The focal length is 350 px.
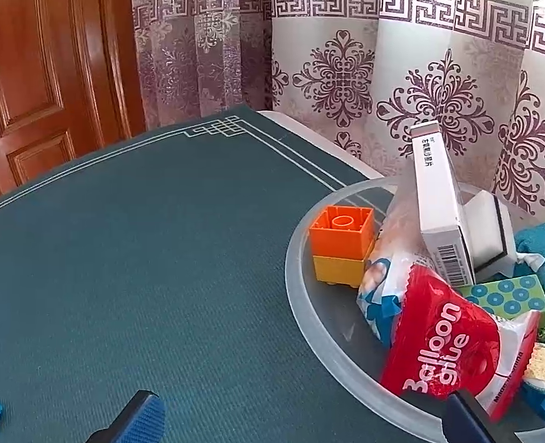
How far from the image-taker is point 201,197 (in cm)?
31.8

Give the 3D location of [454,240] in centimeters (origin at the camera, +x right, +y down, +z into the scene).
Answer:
(8.7, 0.6, 15.0)

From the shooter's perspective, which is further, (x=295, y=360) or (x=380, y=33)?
(x=380, y=33)

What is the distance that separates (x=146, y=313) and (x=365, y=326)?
0.139 m

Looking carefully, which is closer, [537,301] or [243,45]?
[537,301]

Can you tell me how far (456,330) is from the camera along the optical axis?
0.129 metres

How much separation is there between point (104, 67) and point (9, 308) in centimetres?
78.0

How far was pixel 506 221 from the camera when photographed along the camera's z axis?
199 millimetres

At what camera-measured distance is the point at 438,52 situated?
10.64 inches

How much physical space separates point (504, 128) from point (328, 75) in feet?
0.813

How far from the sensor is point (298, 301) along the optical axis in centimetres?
16.9

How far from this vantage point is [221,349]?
18.5cm

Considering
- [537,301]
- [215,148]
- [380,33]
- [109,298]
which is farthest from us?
[215,148]

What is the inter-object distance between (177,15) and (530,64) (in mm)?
465

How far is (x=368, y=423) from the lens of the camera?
144 mm

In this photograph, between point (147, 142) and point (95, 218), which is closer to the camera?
point (95, 218)

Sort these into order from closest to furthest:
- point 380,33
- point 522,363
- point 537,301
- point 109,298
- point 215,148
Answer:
point 522,363
point 537,301
point 109,298
point 380,33
point 215,148

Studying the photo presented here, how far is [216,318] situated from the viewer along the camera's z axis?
20.4cm

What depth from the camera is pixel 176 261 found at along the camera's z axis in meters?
0.249

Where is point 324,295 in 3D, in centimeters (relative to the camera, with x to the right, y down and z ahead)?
(3.2, 4.4, 20.3)

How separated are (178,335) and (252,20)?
0.544 metres

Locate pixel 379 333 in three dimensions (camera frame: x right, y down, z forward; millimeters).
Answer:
(55, 56, 164)

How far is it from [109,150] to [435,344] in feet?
1.483
